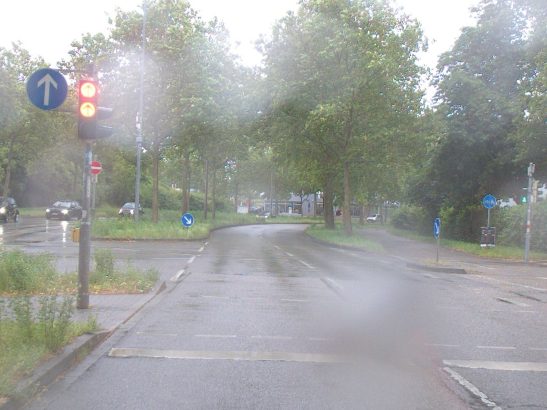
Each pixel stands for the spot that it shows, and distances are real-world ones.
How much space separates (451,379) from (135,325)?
440cm

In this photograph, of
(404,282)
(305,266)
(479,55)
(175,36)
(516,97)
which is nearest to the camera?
(404,282)

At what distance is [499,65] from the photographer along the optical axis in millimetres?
50217

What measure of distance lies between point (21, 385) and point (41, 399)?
0.19 metres

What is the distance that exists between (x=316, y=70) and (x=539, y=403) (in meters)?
37.5

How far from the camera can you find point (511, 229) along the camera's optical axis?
41571 millimetres

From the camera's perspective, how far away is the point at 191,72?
148 feet

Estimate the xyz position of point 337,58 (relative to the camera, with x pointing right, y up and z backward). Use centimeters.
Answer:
(374, 819, -4752)

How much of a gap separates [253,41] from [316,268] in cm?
2363

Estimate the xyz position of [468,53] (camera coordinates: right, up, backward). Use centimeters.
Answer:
(1233, 915, -5116)

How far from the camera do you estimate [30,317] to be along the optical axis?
7910 millimetres

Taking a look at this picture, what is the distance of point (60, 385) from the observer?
6968 millimetres

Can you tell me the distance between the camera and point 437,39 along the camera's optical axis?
156 feet

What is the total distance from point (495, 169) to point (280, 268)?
30941mm

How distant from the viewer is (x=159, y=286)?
48.1 ft

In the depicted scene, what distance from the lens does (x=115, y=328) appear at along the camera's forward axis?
10162mm

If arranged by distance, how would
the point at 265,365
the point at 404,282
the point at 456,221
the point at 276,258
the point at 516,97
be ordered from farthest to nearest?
the point at 456,221
the point at 516,97
the point at 276,258
the point at 404,282
the point at 265,365

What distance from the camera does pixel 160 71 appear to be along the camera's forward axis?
4314cm

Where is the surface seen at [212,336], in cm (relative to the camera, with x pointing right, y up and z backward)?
(-73, -152, -982)

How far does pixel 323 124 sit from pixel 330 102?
18.5 ft

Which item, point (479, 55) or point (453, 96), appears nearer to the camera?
point (453, 96)

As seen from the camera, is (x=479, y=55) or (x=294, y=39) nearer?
(x=294, y=39)

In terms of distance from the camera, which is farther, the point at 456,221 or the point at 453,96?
the point at 456,221
